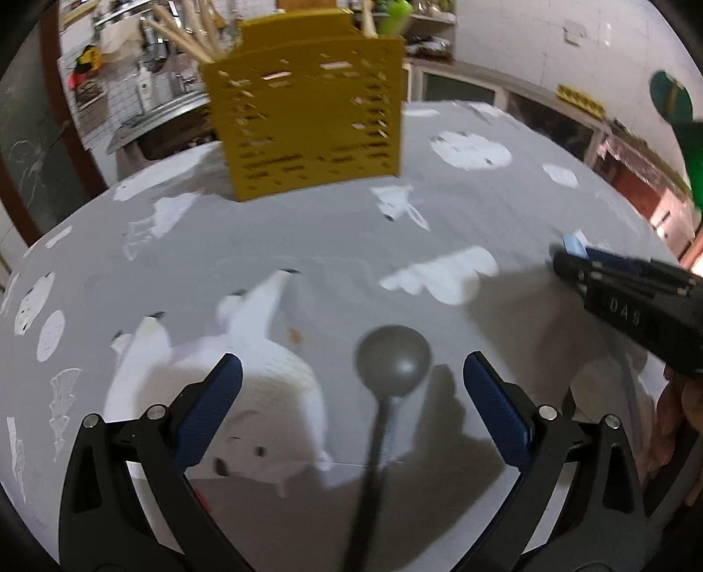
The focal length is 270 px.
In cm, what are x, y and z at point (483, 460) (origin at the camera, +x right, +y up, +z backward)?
(6.0, -8.2, -9.2)

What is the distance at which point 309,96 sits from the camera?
0.541 ft

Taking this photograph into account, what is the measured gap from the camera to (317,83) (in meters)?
0.158

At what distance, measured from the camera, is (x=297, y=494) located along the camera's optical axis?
0.288ft

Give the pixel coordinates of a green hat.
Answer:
(672,101)

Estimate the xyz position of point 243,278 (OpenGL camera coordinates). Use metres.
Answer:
(-0.068, 0.001, -0.163)

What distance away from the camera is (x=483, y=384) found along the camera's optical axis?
0.291 ft

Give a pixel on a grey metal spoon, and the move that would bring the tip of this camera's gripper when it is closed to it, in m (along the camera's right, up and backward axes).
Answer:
(392, 361), offset (0.020, -0.005, 0.003)

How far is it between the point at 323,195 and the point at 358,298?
106mm

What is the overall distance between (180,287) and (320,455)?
14.1 cm

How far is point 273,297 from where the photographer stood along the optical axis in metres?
0.153

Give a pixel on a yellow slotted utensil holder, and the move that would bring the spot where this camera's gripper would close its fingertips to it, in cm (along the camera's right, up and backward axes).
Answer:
[308,115], offset (-3.2, 15.9, -4.6)

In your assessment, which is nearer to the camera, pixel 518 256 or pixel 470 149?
pixel 518 256

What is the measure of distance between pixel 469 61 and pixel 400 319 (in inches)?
80.50

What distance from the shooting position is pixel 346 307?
0.484 ft

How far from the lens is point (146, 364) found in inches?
4.95

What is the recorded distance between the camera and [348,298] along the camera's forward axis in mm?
151

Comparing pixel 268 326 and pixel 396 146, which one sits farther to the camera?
pixel 396 146

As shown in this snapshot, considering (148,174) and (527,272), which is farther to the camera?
(148,174)

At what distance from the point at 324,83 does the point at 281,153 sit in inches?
2.60
